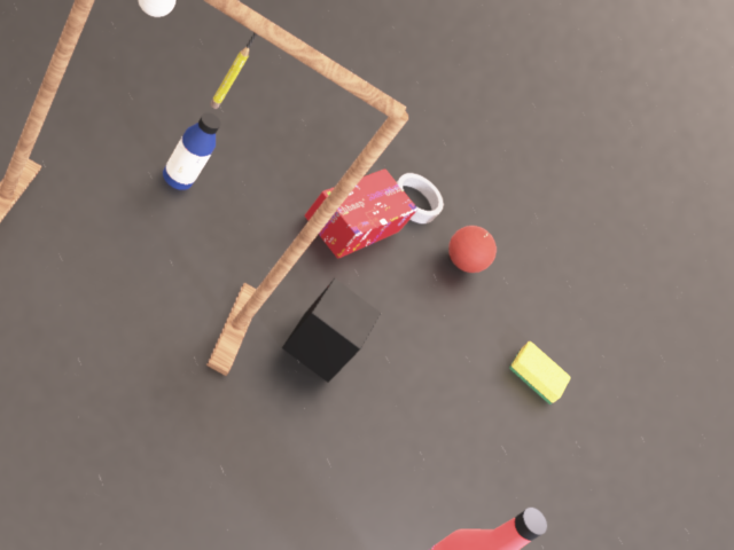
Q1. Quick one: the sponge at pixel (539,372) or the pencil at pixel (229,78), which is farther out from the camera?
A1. the sponge

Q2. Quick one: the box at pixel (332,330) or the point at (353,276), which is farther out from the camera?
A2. the point at (353,276)

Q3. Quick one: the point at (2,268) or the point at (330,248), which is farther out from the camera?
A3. the point at (330,248)

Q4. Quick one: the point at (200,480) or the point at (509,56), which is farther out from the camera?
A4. the point at (509,56)

